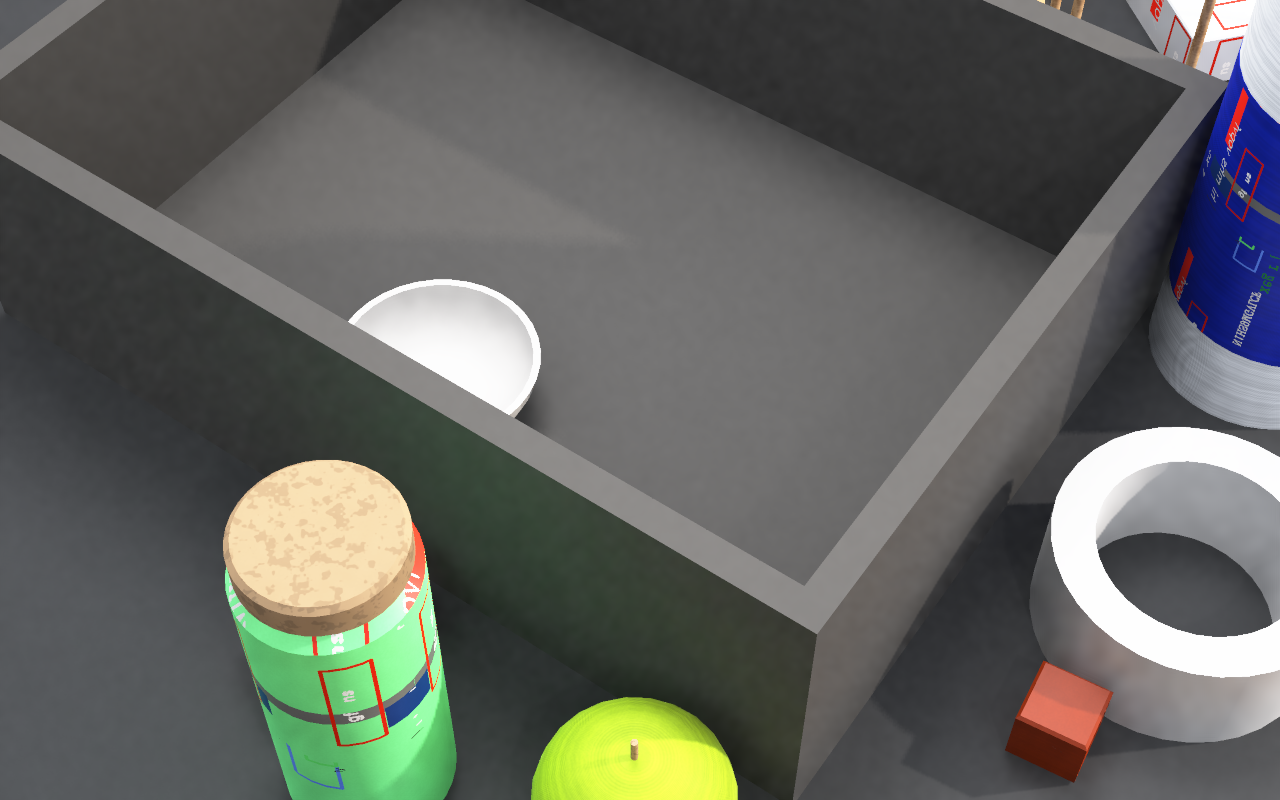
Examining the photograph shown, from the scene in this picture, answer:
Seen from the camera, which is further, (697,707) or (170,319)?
(170,319)

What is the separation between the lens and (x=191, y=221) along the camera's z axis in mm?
849

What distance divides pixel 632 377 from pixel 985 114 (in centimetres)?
18.6

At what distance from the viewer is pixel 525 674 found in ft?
2.337

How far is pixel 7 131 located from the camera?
71.7 cm

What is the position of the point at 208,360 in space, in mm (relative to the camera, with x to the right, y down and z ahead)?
(-164, -15, 723)

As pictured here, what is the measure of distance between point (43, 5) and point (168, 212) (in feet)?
0.542

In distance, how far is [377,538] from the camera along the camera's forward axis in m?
0.565

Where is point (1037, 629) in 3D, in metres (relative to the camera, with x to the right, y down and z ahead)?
(0.150, 0.087, 0.720)

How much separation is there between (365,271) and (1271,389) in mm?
382

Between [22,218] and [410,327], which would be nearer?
[22,218]

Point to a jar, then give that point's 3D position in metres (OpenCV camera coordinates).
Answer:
(341, 634), at (-0.088, 0.069, 0.564)

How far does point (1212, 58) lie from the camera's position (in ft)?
2.933

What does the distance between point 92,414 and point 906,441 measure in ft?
1.097

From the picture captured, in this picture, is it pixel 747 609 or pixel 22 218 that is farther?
pixel 22 218

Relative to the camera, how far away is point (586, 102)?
89.6 cm

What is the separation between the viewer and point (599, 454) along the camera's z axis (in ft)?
2.529

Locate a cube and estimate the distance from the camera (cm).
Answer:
(1058, 721), 67.1 cm

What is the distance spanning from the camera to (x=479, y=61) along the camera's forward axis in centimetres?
91.3
